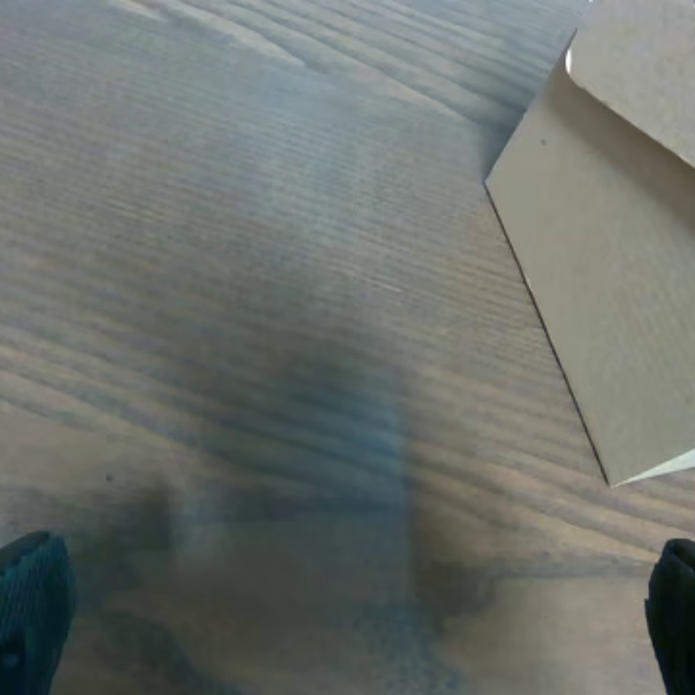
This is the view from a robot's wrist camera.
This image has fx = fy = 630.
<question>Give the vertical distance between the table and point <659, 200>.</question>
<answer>Approximately 7.1 cm.</answer>
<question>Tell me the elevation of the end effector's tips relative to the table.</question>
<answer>Approximately 8.5 cm.</answer>
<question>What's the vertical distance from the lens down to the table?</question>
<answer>Approximately 18.2 cm.</answer>
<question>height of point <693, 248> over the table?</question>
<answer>Approximately 7.3 cm.</answer>
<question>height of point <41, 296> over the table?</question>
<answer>Approximately 0.0 cm.</answer>
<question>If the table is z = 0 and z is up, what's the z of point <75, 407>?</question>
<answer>Approximately 0.0 cm.</answer>
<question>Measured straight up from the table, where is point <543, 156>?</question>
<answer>Approximately 3.9 cm.</answer>
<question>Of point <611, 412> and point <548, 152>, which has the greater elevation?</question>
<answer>Point <548, 152>.</answer>
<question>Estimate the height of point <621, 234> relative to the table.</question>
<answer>Approximately 5.3 cm.</answer>
